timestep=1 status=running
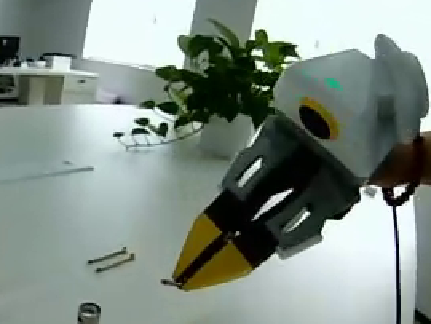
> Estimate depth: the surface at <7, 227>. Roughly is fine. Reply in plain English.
Somewhere near 32 cm.
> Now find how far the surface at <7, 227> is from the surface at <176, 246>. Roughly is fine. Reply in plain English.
Straight line: 21 cm.
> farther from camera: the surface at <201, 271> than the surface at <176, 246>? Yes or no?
no
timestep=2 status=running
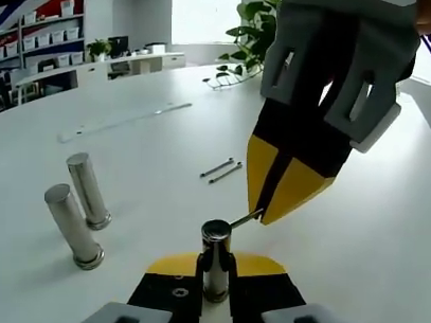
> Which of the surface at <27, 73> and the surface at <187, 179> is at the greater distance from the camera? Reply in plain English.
The surface at <27, 73> sits farther back.
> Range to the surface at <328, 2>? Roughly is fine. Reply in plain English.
Approximately 8 cm.
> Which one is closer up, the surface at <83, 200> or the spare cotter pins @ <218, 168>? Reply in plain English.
The surface at <83, 200>, I think.
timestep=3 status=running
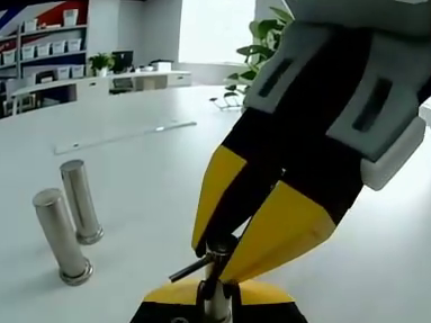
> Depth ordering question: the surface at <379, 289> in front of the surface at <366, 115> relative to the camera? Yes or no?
no
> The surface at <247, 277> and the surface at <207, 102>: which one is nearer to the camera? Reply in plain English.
The surface at <247, 277> is nearer.
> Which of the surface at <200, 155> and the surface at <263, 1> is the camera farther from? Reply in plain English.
The surface at <263, 1> is farther.
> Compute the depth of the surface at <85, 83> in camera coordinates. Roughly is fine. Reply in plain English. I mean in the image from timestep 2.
Somewhere near 235 cm.
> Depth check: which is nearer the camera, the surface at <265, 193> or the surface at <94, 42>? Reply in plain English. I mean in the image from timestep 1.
That's the surface at <265, 193>.
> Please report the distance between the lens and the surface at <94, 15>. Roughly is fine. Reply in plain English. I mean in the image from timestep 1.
Somewhere near 403 cm.
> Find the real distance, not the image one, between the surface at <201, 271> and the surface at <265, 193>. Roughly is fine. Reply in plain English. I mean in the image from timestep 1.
About 7 cm.
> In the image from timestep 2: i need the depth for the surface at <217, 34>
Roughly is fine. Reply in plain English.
It's roughly 309 cm from the lens.
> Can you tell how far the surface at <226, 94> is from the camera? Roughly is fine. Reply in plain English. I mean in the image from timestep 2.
Roughly 60 cm from the viewpoint.
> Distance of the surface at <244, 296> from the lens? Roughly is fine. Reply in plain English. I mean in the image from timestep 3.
Approximately 8 cm.
